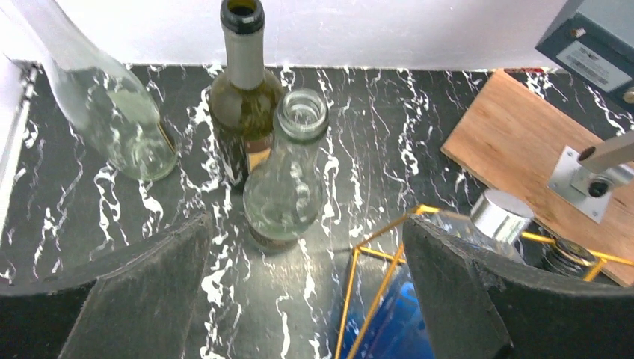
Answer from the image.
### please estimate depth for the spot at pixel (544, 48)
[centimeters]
26.6 cm.

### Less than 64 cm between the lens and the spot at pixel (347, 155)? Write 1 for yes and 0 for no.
1

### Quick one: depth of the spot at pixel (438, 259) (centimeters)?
10.8 cm.

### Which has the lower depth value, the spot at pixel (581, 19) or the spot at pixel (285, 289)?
The spot at pixel (581, 19).

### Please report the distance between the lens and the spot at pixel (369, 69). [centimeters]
56.9 cm.

